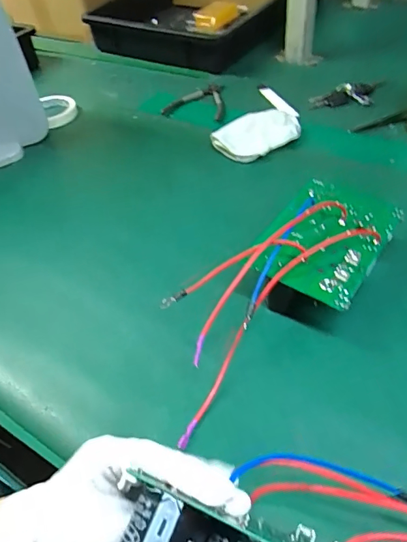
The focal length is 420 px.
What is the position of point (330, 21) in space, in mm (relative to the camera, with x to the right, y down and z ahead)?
(312, -613, 1041)

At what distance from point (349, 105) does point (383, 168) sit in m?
0.190

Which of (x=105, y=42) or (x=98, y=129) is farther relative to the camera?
(x=105, y=42)

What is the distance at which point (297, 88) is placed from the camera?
86.3 cm

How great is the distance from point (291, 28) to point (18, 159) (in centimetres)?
57.3

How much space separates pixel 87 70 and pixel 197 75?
247 mm

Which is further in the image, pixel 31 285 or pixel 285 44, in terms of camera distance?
pixel 285 44

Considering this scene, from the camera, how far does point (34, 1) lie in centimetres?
100.0

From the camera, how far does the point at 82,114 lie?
2.581ft

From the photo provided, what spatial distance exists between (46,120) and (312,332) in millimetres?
573

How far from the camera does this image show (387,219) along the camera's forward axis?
1.462 ft

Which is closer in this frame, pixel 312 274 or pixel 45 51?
pixel 312 274

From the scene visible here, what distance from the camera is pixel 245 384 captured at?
0.399 m

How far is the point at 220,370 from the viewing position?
0.389 meters

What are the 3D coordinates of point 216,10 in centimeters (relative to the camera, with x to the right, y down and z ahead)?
(3.2, -62.2, 100.8)

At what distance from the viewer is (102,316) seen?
1.573ft

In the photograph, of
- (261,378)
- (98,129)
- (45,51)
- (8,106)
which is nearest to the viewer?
(261,378)

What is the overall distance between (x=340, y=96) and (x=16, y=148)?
0.555 metres

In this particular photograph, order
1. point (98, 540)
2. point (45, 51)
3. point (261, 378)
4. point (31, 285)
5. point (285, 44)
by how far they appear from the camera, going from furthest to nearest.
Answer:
point (45, 51)
point (285, 44)
point (31, 285)
point (261, 378)
point (98, 540)

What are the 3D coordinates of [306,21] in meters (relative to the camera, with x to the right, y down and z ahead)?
(0.198, -0.479, 0.812)

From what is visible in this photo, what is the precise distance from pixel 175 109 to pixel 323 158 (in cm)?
29.3

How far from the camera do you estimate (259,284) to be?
0.402 meters

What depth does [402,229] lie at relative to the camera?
50.1 cm
